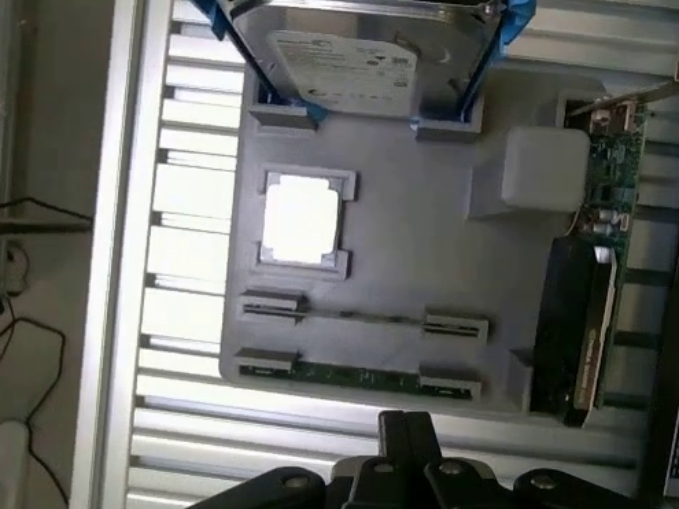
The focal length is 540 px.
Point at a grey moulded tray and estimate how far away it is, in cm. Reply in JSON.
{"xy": [447, 272], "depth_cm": 32.8}
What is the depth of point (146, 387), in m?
0.352
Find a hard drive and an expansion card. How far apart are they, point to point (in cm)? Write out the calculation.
Hard drive: pixel (358, 59), depth ≈ 22.6 cm
Expansion card: pixel (605, 176), depth ≈ 27.1 cm
Offset across the image ≈ 13.1 cm
Depth offset = 27.1 - 22.6 = 4.5 cm
Total distance = √(offset across the image² + depth offset²) = √(13.1² + 4.5²) = 13.9 cm
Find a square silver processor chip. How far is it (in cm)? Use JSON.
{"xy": [301, 220], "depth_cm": 31.8}
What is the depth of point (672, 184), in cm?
32.9
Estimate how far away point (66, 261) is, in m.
1.269
